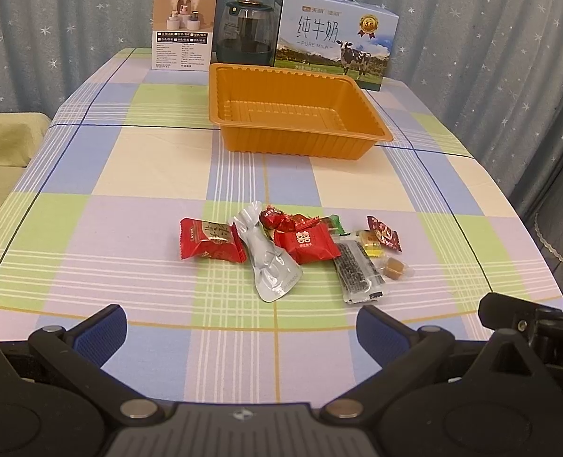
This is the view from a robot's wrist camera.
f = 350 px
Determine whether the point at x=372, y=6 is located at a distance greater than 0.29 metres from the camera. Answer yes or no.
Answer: Yes
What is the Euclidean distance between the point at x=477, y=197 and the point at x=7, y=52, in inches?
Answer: 52.4
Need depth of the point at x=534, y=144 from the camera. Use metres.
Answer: 1.088
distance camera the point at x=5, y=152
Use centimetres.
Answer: 82.7
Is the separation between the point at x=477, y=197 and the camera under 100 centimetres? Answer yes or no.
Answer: Yes
